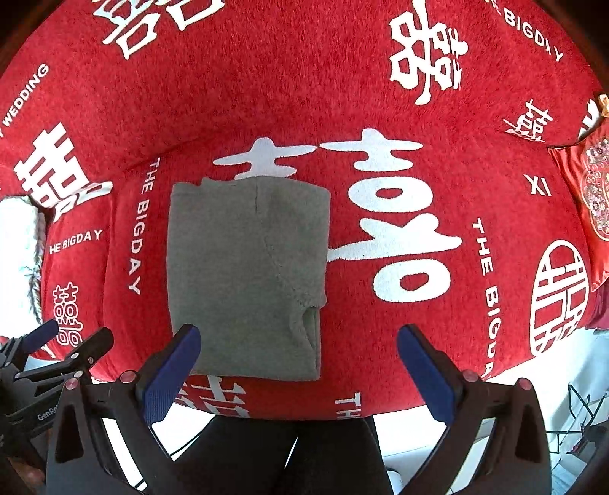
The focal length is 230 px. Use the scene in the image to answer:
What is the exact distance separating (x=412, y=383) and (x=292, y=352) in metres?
0.19

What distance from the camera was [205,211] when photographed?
0.32 m

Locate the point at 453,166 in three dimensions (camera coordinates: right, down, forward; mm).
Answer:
(288, -174, 344)

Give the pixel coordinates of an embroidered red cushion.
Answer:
(586,198)

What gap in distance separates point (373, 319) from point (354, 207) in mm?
165

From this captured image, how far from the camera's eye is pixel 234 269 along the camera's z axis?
288 mm

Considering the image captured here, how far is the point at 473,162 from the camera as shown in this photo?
34.5cm

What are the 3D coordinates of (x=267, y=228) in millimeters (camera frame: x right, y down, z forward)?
(-42, -40, 297)

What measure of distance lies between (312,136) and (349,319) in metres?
0.32

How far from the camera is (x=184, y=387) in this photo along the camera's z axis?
12.94 inches

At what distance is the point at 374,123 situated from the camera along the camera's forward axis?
1.219 feet

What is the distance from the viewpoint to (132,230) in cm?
38.8

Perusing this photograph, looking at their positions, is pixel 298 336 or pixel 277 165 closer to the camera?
pixel 298 336

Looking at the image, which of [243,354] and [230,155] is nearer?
[243,354]

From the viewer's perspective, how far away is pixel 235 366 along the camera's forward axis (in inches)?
10.60

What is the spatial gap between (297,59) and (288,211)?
0.747ft

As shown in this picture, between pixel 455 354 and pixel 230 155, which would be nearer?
pixel 455 354

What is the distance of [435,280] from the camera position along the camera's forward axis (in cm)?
30.1
